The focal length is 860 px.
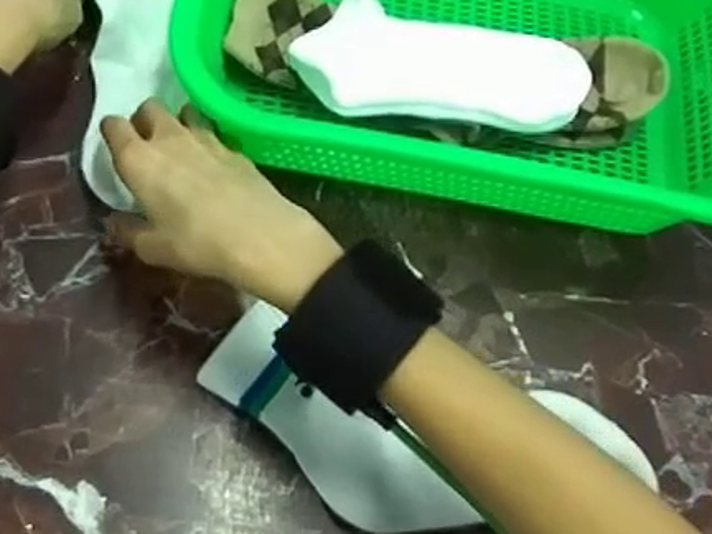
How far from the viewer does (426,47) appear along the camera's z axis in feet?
1.86

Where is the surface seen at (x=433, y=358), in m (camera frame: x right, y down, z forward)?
(0.034, 0.041, 0.399)

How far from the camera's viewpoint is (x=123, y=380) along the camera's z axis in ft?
1.59

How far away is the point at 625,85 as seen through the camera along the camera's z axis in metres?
0.62

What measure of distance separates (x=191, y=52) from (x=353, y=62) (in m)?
0.12

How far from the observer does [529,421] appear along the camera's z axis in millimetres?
394

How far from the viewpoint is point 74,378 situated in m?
0.48

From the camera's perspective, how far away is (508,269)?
1.877ft

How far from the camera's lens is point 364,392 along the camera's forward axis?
0.40m

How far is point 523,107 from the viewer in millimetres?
561

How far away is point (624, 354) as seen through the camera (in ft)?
1.86

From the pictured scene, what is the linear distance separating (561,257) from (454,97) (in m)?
0.13

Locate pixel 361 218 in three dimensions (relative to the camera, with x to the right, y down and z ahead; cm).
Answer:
(0.2, -3.1, 56.1)

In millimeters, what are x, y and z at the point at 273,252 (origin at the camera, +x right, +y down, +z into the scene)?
(-39, -7, 401)
